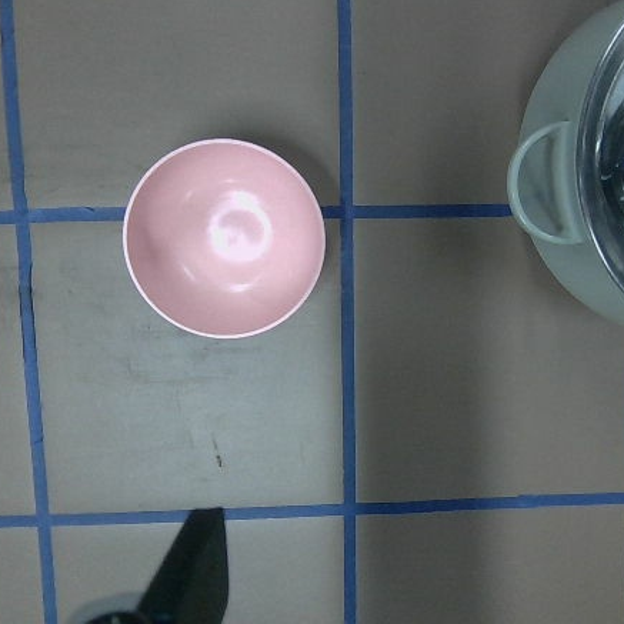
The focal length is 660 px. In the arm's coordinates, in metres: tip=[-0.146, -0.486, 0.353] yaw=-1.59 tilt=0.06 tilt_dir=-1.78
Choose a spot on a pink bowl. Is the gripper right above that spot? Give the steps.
Pink bowl: pixel (222, 227)
Going straight down, the gripper lands at: (360, 304)
Offset right in the image ≈ -0.102 m
Offset up in the image ≈ 0.060 m
Image right, in the arm's axes = (cos(yaw), sin(yaw)) = (cos(-1.59), sin(-1.59)) = (-0.019, -1.000)
Image up, in the arm's axes = (-sin(yaw), cos(yaw)) = (1.000, -0.019)
Move = offset right × image right + offset up × image up = -0.102 × (-0.019, -1.000) + 0.060 × (1.000, -0.019) = (0.062, 0.101) m
Target = tip + move = (-0.146, -0.486) + (0.062, 0.101) = (-0.084, -0.385) m
Length of the move = √(0.062² + 0.101²) = 0.119 m
Lined up (within 0.02 m)? 0.119 ≥ 0.02, so no
